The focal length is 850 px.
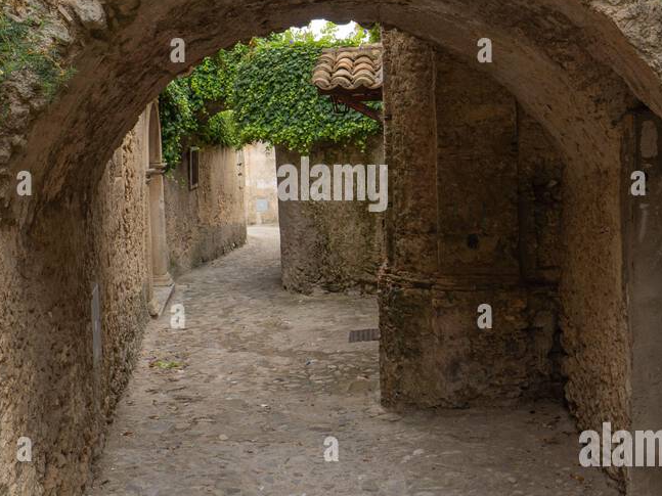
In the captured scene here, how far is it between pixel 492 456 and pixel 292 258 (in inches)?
351

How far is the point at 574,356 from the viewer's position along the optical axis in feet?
24.0

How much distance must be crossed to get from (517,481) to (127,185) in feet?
19.4

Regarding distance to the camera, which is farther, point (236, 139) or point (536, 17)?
point (236, 139)

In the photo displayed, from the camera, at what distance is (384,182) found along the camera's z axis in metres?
14.6

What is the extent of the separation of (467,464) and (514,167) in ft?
9.02

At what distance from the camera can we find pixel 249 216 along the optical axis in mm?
34082

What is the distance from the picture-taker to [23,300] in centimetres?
446

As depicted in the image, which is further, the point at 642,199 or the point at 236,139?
the point at 236,139

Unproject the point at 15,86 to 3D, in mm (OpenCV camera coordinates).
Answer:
(-1357, -697, 3658)

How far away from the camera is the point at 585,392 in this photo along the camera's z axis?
6.88m

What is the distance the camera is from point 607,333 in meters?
6.12

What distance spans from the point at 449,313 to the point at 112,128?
3.68 meters

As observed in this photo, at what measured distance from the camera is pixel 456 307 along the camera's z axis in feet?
26.3

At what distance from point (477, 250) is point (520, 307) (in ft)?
2.17

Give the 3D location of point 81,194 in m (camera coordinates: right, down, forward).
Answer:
(-1.82, -0.39, 6.19)

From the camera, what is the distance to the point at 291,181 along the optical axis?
15.6 m

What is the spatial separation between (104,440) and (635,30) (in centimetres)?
536

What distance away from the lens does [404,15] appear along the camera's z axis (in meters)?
5.95

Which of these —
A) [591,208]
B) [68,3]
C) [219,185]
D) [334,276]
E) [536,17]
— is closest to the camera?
[68,3]

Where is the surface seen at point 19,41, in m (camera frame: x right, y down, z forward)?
(-1.33, -0.89, 3.64)

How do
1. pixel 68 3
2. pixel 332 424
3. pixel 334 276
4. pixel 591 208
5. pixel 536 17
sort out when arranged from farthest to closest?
pixel 334 276 → pixel 332 424 → pixel 591 208 → pixel 536 17 → pixel 68 3

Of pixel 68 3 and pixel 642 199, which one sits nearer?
pixel 68 3
